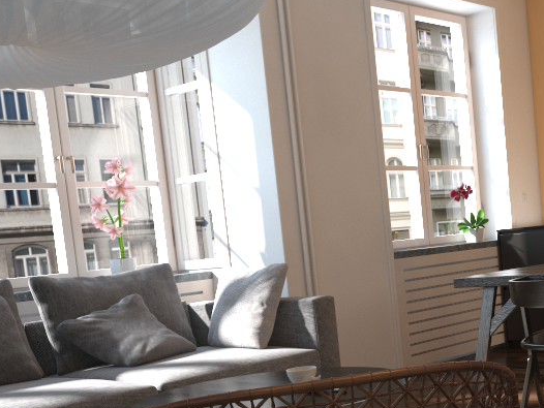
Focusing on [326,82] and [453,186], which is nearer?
[326,82]

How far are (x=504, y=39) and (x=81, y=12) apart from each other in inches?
206

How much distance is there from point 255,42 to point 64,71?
2.56 metres

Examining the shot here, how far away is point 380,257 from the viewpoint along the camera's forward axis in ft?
18.6

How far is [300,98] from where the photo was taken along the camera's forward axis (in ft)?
17.4

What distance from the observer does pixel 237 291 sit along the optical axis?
459 cm

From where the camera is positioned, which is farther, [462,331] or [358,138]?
[462,331]

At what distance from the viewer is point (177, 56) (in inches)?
107

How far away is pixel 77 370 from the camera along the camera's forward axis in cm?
436

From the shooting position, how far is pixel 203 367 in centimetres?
400

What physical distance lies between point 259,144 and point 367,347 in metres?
1.39

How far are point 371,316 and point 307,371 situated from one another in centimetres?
293

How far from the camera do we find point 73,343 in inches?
170

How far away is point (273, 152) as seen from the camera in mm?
5126

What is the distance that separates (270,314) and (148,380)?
83 cm

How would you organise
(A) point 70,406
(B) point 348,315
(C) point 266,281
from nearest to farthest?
(A) point 70,406 < (C) point 266,281 < (B) point 348,315

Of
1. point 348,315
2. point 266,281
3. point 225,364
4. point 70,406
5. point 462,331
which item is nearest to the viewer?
point 70,406

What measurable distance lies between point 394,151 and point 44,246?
20.1 meters

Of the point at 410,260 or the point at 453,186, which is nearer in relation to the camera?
the point at 410,260

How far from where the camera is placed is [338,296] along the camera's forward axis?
5364 millimetres

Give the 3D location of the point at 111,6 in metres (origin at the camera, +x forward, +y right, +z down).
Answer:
(2.18, -0.35, -0.43)

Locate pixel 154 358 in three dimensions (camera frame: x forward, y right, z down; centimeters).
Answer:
(424, -54, 71)

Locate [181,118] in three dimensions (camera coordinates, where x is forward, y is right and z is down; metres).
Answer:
(32.45, -3.02, -2.85)
